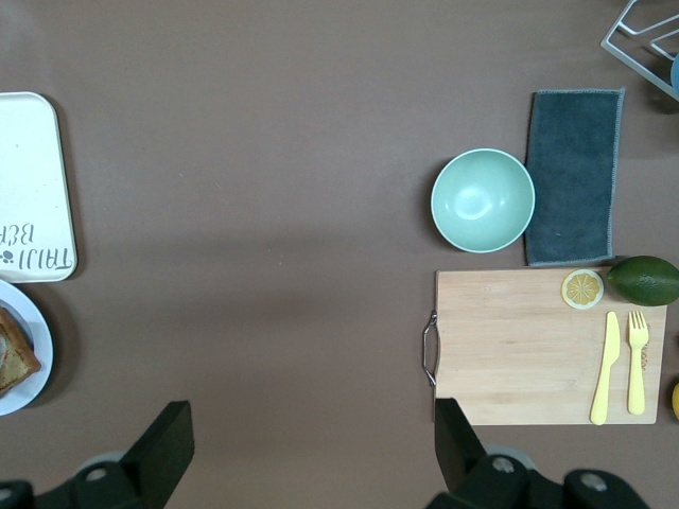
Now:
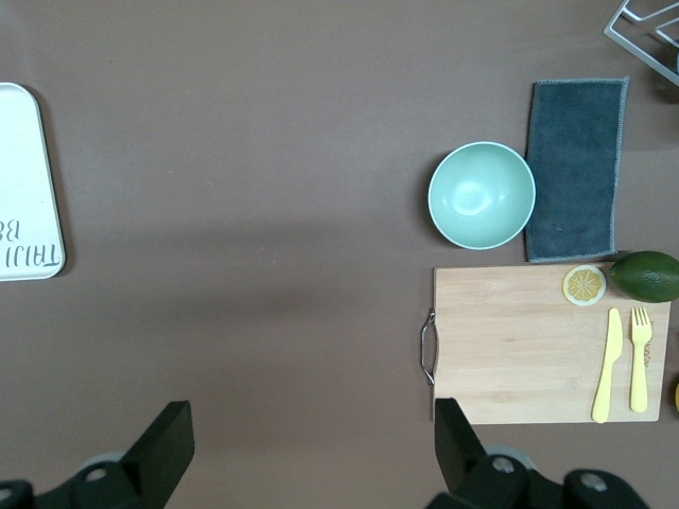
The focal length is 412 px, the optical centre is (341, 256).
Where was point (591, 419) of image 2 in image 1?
[590, 421]
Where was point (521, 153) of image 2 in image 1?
[521, 160]
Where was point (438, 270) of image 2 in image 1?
[440, 273]
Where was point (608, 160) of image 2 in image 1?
[605, 168]
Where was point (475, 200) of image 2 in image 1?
[477, 205]
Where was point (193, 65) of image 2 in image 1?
[204, 73]
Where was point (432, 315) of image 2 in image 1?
[434, 317]
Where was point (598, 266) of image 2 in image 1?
[596, 270]
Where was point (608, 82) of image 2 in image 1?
[605, 92]
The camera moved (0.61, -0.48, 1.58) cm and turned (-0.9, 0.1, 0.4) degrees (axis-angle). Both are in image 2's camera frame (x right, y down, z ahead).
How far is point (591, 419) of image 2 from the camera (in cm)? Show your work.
Same point in image 1: (590, 421)
Lens distortion: small
With the camera's turn undone = (590, 421) rotated by (0.9, -0.1, -0.4) degrees = (589, 412)
Disparity in y = 412 − 419 = -7 px, too small to triangulate
Depth by eye ≈ 60.0 cm
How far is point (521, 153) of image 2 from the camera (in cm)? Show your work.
Same point in image 1: (521, 160)
Lens distortion: small
With the camera's turn undone = (521, 160) rotated by (0.9, -0.1, -0.4) degrees = (520, 152)
Disparity in x = 520 − 521 = -1 px, too small to triangulate
Depth by eye ≈ 54.8 cm
